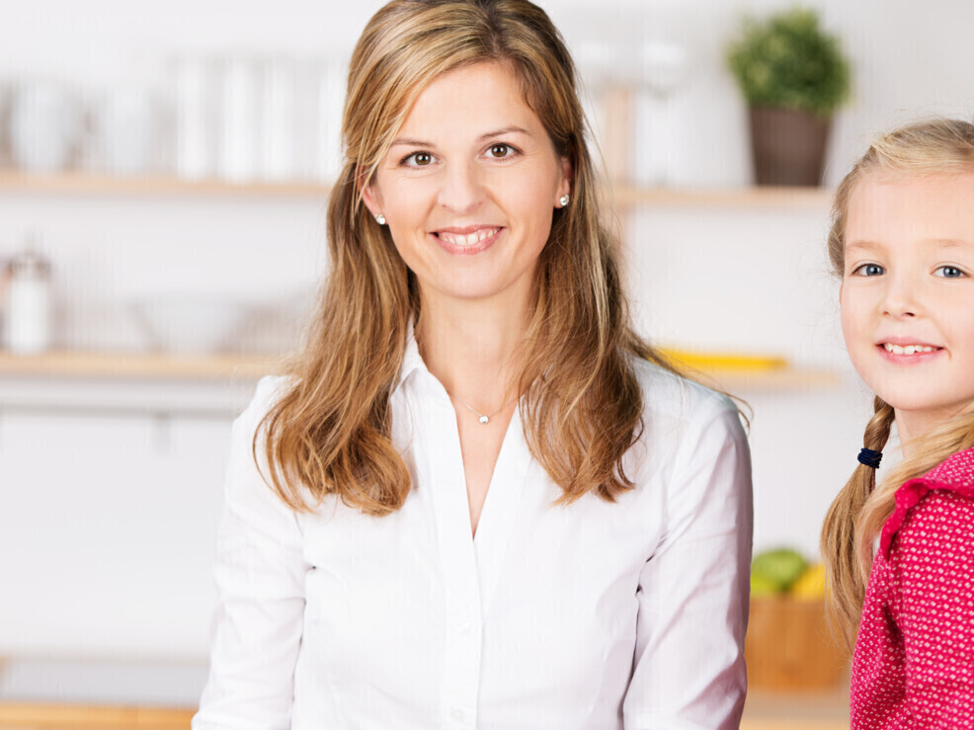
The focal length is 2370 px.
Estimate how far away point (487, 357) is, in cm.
225.6
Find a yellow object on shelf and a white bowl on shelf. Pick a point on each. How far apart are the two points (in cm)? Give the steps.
Yellow object on shelf: pixel (723, 361), depth ~ 367.9 cm
White bowl on shelf: pixel (192, 323), depth ~ 362.6 cm
Offset across the image ~ 81.6 cm
Depth offset = 367.9 - 362.6 = 5.3 cm
Total distance = sqrt(offset across the image**2 + depth offset**2) = sqrt(81.6**2 + 5.3**2) = 81.8 cm
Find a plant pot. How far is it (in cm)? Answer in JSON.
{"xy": [787, 145], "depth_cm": 367.4}
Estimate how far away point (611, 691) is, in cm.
219.6
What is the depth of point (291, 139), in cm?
361.0
